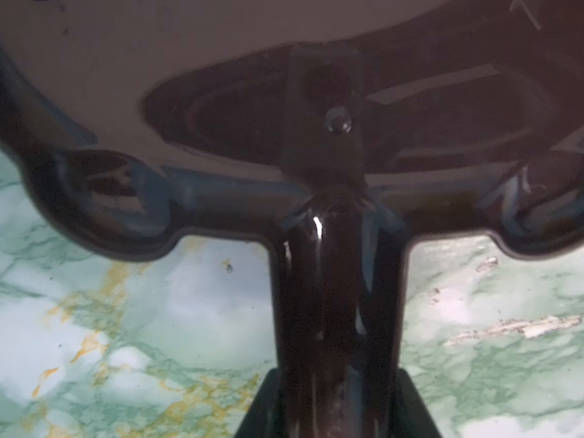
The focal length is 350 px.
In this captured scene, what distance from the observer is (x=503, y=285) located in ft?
0.352

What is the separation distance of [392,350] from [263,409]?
0.031m

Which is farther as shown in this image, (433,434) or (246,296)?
(246,296)

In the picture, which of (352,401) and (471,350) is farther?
(471,350)

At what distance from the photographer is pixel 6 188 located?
119 mm

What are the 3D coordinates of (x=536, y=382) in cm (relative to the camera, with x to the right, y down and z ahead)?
(8.9, 5.6, 12.1)

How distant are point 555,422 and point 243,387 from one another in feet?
0.390

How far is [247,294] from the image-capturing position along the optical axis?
0.123 metres

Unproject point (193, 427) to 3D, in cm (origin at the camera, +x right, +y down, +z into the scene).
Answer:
(-3.7, 7.7, 15.2)

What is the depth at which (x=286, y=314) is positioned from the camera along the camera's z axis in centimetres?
8.4

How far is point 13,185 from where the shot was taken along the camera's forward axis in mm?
118

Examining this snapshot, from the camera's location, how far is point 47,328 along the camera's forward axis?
14.0 centimetres

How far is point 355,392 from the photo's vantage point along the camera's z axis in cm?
8.3

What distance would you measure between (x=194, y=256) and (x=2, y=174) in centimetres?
6.1

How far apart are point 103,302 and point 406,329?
105 millimetres

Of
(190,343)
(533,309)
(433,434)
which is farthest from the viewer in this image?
(190,343)

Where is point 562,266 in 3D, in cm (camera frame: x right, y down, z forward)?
(8.6, 1.4, 10.2)

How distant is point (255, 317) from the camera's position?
12.6 centimetres

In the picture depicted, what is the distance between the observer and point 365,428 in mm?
83

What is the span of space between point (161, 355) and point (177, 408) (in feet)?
0.081

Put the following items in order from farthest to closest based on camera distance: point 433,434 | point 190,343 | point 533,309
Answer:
point 190,343 → point 533,309 → point 433,434

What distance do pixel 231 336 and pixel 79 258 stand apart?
0.183ft

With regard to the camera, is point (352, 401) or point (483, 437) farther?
point (483, 437)
